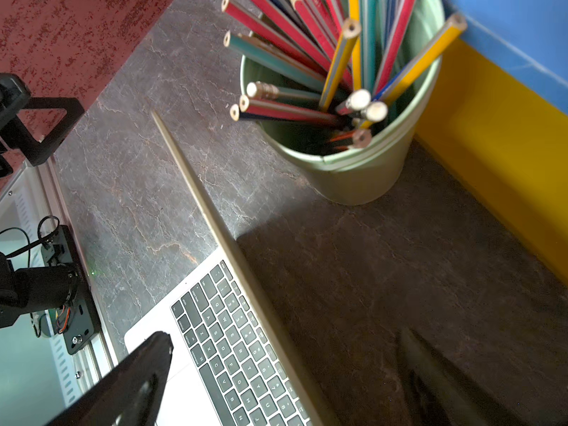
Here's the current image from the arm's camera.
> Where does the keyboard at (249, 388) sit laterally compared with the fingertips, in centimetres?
3.5 left
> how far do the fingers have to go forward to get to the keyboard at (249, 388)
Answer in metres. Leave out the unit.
0.093
